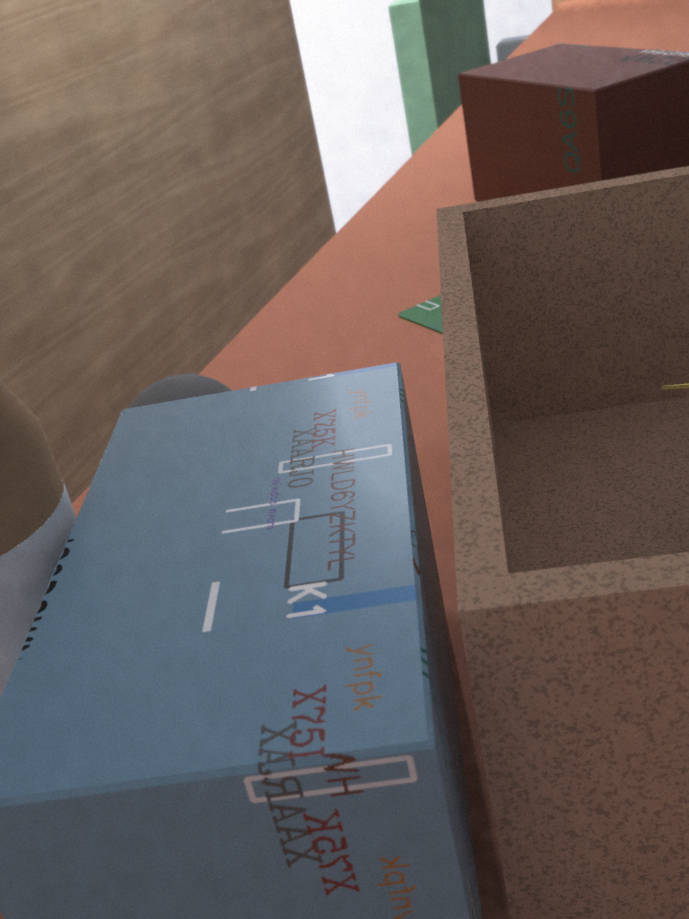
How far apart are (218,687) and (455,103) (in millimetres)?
1665

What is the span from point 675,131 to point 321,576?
387 mm

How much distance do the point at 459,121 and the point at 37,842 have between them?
0.687 m

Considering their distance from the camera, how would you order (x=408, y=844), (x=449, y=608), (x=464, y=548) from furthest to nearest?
(x=449, y=608), (x=464, y=548), (x=408, y=844)

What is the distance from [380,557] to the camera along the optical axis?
17.7cm

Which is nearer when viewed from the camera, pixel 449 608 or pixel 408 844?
pixel 408 844

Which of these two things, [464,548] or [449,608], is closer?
[464,548]

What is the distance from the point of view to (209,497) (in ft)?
0.674

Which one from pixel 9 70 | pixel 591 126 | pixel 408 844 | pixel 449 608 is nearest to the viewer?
pixel 408 844

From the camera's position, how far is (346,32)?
309.5 centimetres

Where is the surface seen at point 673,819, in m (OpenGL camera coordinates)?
(0.053, -0.058, -0.173)

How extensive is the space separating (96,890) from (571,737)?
2.89 inches

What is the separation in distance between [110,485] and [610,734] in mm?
108

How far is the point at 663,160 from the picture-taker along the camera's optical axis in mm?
492

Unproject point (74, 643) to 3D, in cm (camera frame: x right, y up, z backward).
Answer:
(-4.3, -2.9, -17.2)

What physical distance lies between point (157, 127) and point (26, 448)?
87.7 cm

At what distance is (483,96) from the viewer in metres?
0.541

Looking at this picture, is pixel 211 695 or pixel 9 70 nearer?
pixel 211 695

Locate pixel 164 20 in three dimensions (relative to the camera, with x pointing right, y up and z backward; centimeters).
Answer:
(-17.0, 41.4, -102.0)

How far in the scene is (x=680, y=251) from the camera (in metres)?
0.324

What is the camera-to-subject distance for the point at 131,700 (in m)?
0.157

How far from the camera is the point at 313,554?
18.2cm

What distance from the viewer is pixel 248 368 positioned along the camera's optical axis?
444mm
